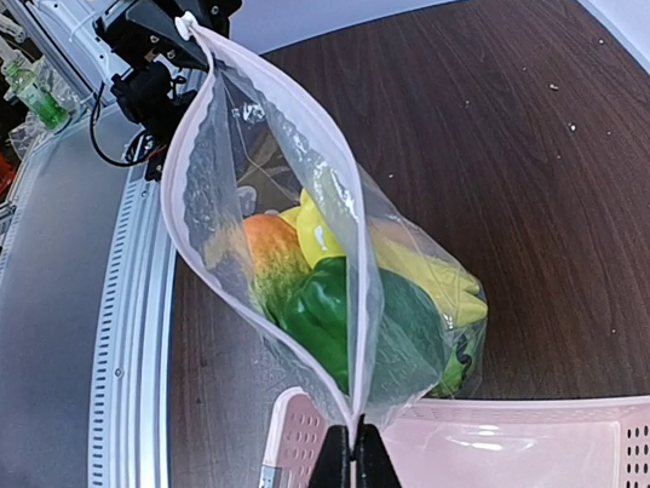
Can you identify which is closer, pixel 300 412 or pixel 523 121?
pixel 300 412

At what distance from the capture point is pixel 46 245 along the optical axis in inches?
24.70

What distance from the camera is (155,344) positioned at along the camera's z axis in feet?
1.489

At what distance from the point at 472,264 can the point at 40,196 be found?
2.704ft

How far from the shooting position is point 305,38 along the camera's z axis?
72.2 cm

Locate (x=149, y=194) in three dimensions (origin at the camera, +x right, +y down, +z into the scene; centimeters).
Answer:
(-27.0, -7.3, 59.0)

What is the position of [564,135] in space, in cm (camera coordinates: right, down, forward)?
(28.6, -12.9, 42.1)

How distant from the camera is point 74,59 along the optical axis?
69.9 centimetres

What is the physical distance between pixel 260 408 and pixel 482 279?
9.86 inches

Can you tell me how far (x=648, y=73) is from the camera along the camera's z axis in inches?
16.69

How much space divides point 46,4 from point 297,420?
0.598 metres

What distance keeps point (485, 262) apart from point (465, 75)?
28.8cm

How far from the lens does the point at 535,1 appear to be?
562mm

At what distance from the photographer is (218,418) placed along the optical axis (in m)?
0.388

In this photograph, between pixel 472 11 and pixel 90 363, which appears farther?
pixel 472 11

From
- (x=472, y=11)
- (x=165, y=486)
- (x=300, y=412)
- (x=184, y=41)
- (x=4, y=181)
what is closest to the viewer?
(x=184, y=41)

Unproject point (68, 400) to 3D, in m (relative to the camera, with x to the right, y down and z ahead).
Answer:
(-0.346, 0.211, 0.453)

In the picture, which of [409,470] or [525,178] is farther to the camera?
[525,178]

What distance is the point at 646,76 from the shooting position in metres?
0.421

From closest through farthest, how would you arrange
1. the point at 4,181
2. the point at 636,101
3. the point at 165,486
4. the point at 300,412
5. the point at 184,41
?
1. the point at 184,41
2. the point at 300,412
3. the point at 165,486
4. the point at 636,101
5. the point at 4,181

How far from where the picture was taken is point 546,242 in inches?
14.59

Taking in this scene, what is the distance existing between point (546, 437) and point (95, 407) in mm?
499

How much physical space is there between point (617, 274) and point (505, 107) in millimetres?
255
